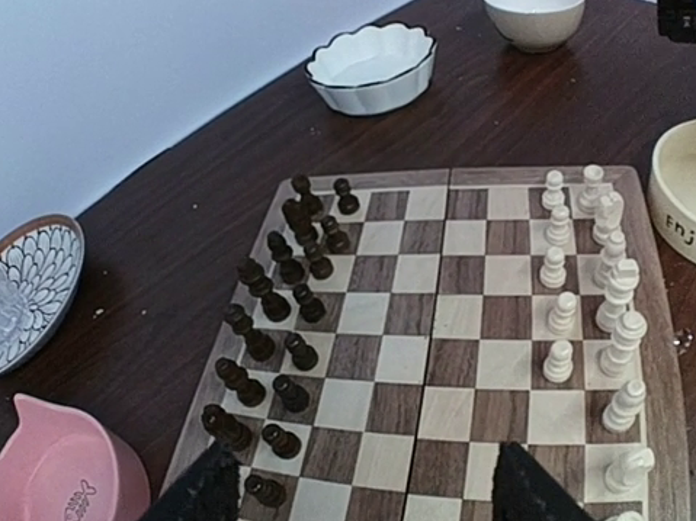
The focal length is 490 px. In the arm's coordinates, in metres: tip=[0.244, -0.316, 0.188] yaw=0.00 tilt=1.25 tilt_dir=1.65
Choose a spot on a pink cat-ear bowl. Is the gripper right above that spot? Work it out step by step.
Pink cat-ear bowl: pixel (66, 483)
Spot straight below the gripper: below the picture
Error right in the picture ~ -0.258 m
Error up in the picture ~ 0.029 m
Picture right, in the arm's axes = (cos(yaw), sin(yaw)) = (cos(0.00), sin(0.00)) = (1.000, 0.000)
Picture up, in the arm's axes = (-sin(yaw), cos(yaw)) = (0.000, 1.000)
Move = error right * picture right + error up * picture up = -0.258 * (1.000, 0.000) + 0.029 * (0.000, 1.000) = (-0.258, 0.029) m
Target = tip + move = (0.244, -0.316) + (-0.258, 0.029) = (-0.014, -0.287) m
Distance to move = sqrt((-0.258)**2 + 0.029**2) = 0.260 m
Lined up (within 0.02 m)? 0.260 >= 0.02, so no
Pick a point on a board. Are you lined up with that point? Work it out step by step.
Board: pixel (430, 338)
Spot straight below the gripper: below the picture
Error right in the picture ~ 0.003 m
Error up in the picture ~ 0.121 m
Picture right, in the arm's axes = (cos(yaw), sin(yaw)) = (cos(0.00), sin(0.00)) = (1.000, 0.000)
Picture up, in the arm's axes = (-sin(yaw), cos(yaw)) = (0.000, 1.000)
Move = error right * picture right + error up * picture up = 0.003 * (1.000, 0.000) + 0.121 * (0.000, 1.000) = (0.003, 0.121) m
Target = tip + move = (0.244, -0.316) + (0.003, 0.121) = (0.247, -0.195) m
Distance to move = sqrt(0.003**2 + 0.121**2) = 0.121 m
Lined up (within 0.02 m)? 0.121 >= 0.02, so no
